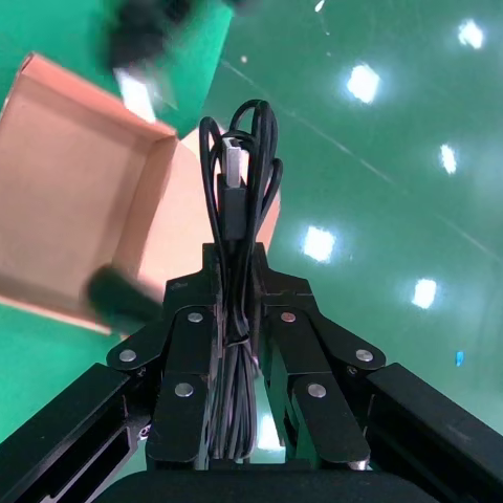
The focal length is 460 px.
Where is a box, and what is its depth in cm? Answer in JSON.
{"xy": [85, 199], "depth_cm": 52.2}
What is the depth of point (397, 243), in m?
0.869
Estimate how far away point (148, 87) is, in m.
0.567
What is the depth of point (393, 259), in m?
0.861
